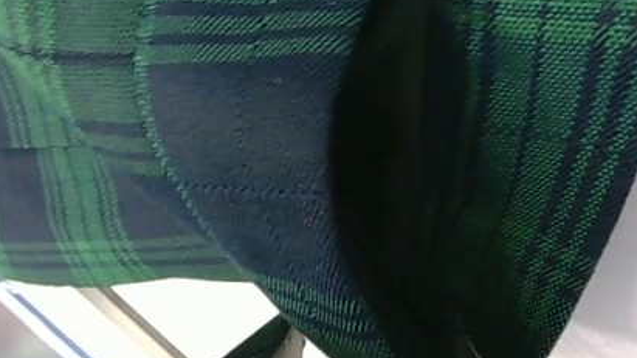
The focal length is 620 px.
Please say if the plaid cloth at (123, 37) is on the left or right of the tool.
left
What's the depth of the plaid cloth in this frame? A rough figure will do.
11 cm
